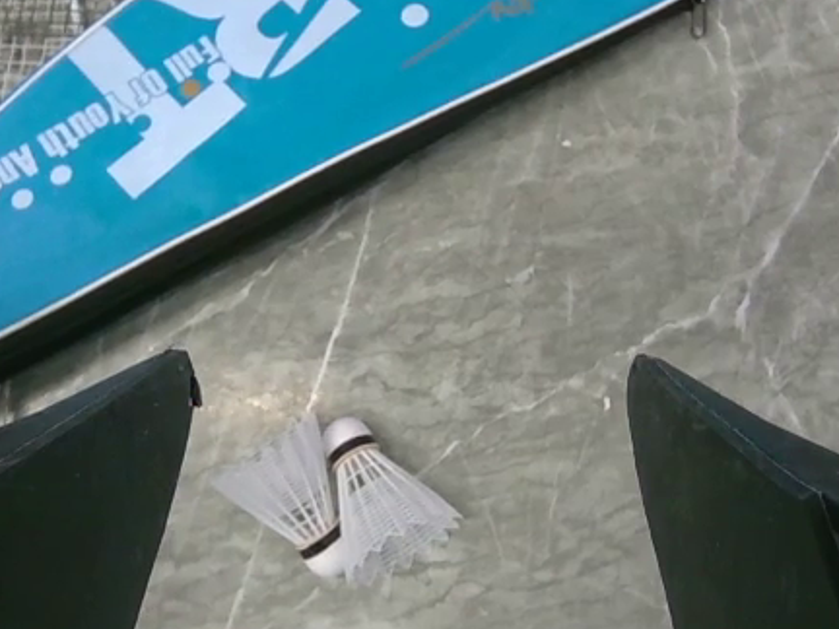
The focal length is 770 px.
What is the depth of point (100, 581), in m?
0.111
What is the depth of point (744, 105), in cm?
45.2
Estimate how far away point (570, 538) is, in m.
0.399
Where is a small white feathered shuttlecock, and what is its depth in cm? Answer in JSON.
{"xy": [282, 484], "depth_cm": 39.1}
